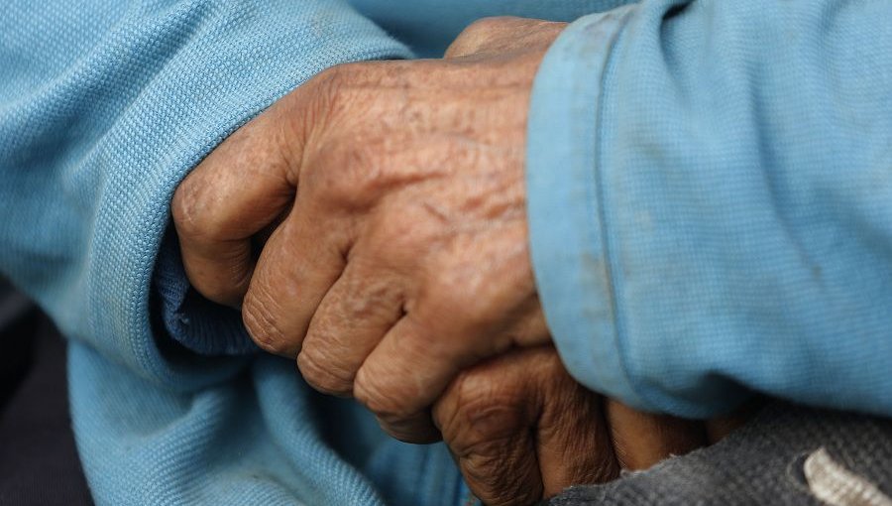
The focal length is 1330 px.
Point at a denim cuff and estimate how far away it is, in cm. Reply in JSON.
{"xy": [574, 204], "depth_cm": 40.6}
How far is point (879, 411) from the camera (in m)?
0.399
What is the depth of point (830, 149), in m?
0.393
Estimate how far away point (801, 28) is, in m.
0.411
